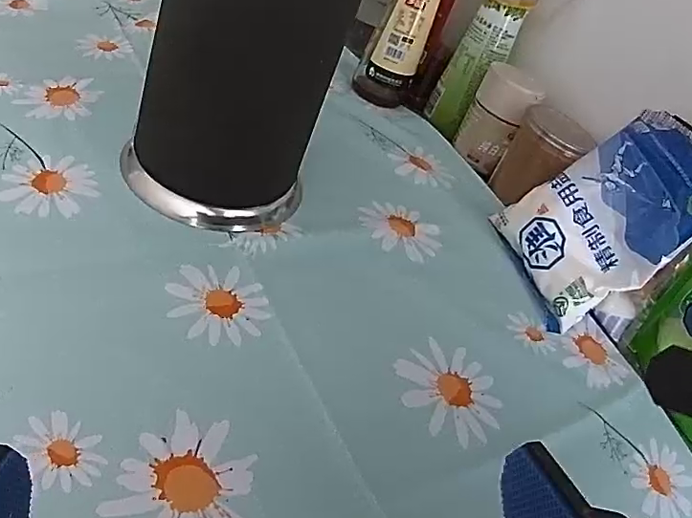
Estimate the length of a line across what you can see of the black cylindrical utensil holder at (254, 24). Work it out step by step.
Physical size ≈ 9.9 cm
Edge pixels: (149, 60), (320, 107)
Size in the image = √((320 - 149)² + (107 - 60)²) = 177 px
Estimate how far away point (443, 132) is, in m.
0.51
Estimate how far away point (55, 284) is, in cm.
28.5
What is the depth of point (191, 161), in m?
0.33
